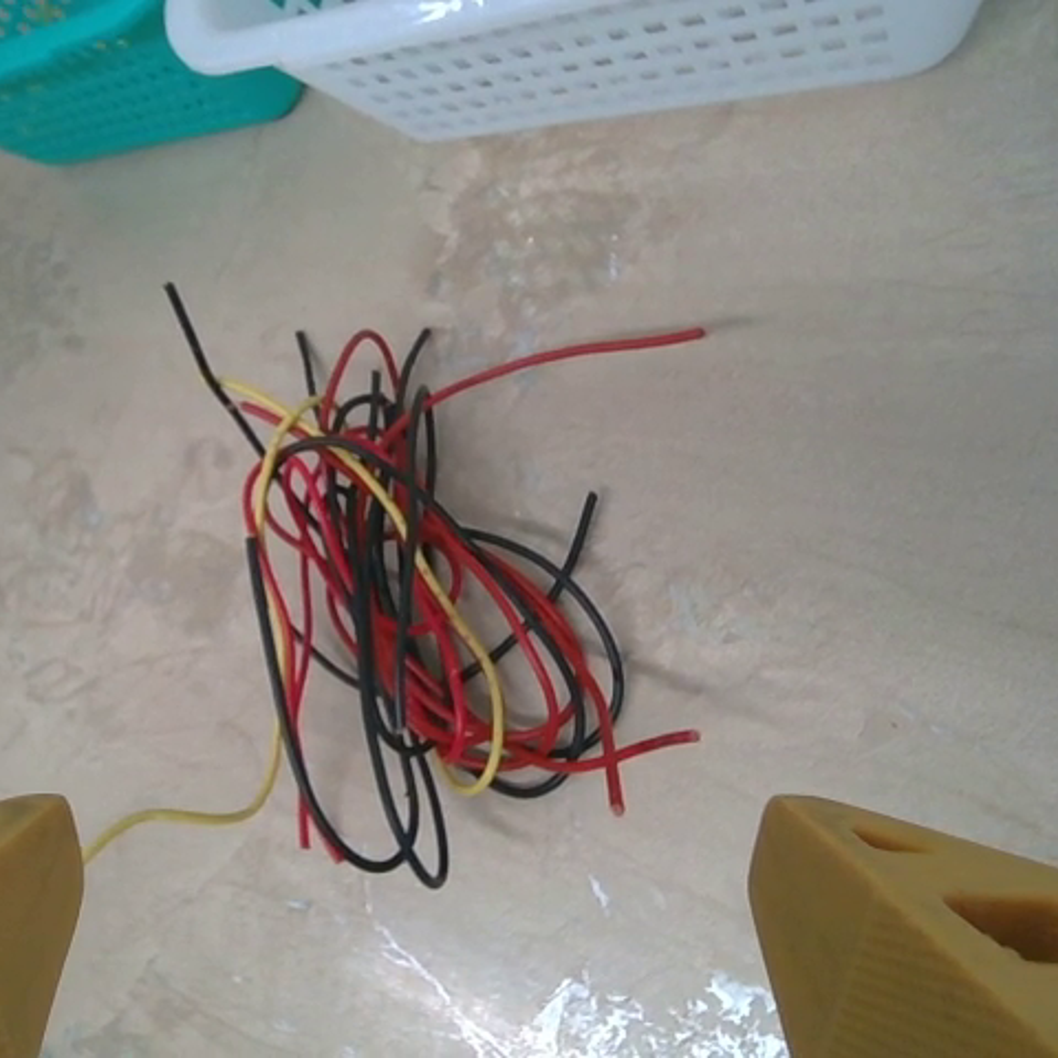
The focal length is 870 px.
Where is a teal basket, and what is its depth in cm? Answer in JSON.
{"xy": [58, 82], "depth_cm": 37.8}
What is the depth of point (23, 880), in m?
0.083
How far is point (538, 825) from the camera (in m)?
0.266
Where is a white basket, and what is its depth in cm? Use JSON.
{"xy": [437, 67], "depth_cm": 27.5}
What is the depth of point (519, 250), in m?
0.321
